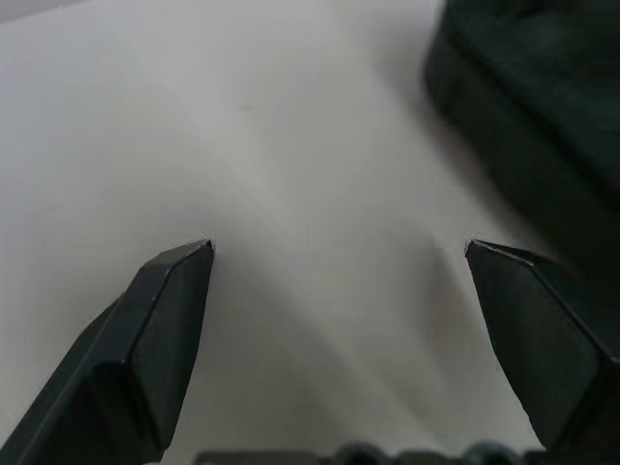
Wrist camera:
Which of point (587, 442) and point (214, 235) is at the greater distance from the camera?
point (214, 235)
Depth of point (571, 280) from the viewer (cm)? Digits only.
6.9
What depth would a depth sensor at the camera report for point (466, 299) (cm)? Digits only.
10.4
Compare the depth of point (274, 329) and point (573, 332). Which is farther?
point (274, 329)
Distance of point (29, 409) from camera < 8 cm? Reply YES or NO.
YES
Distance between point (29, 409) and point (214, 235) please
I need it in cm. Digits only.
5.8
